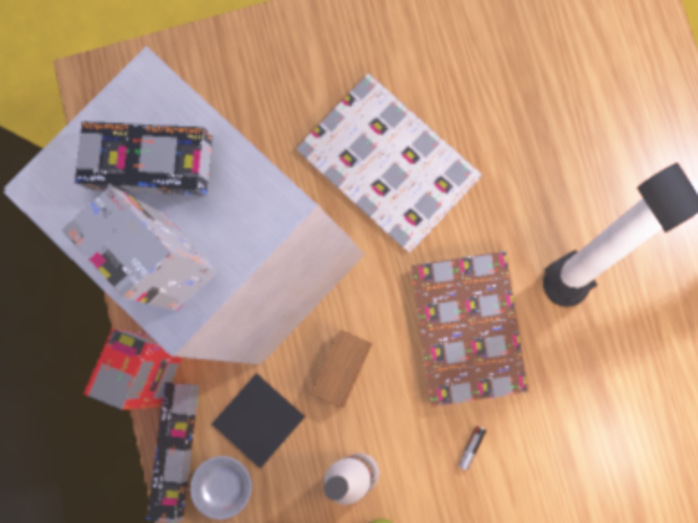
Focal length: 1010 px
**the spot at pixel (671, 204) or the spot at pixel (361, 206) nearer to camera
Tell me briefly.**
The spot at pixel (671, 204) is the nearer one.

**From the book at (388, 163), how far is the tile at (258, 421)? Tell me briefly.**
Approximately 1.4 feet.

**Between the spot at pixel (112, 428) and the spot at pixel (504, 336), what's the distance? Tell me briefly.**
Roughly 3.0 feet in a straight line.

